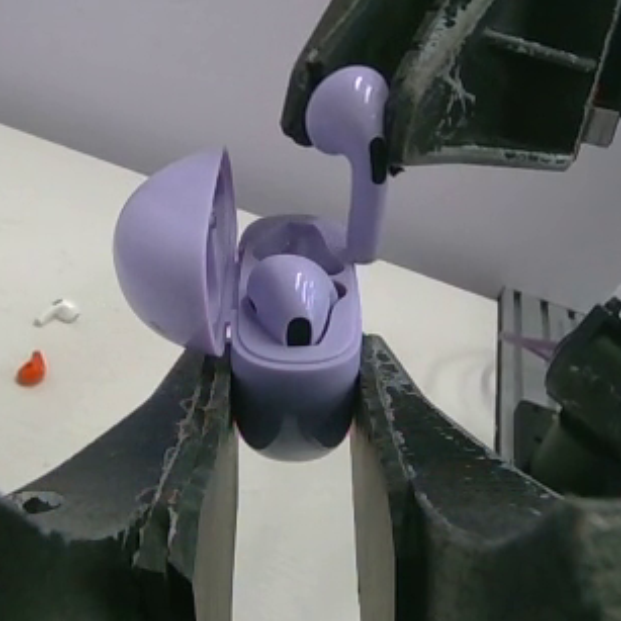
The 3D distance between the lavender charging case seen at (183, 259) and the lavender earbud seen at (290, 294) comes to 0.7 inches.
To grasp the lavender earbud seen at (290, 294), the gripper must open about 0.5 inches.
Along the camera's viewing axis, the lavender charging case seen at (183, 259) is 4.5 inches out.
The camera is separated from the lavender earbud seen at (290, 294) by 4.6 inches.
